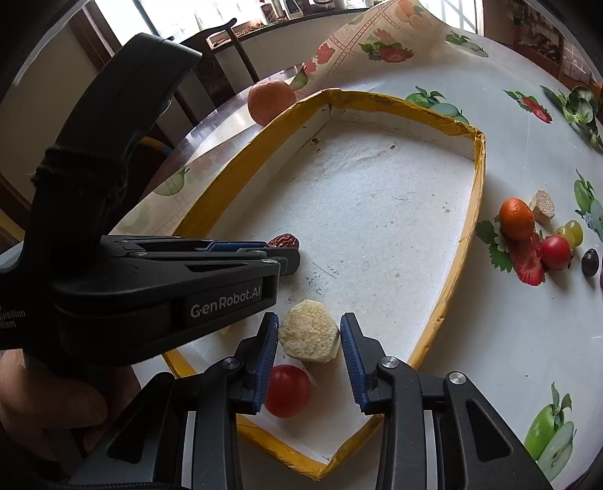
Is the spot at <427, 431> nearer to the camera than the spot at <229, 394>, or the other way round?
It's the spot at <229, 394>.
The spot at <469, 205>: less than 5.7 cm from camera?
no
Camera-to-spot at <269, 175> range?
Maybe 22.1 cm.
